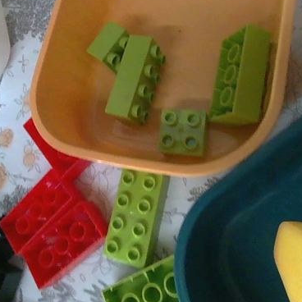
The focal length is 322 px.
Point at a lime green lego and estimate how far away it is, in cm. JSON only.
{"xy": [137, 215], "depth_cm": 22.1}
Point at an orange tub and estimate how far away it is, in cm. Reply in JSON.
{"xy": [63, 53], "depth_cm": 24.8}
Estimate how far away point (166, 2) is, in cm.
28.1
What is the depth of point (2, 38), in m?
0.32
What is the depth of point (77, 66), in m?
0.26
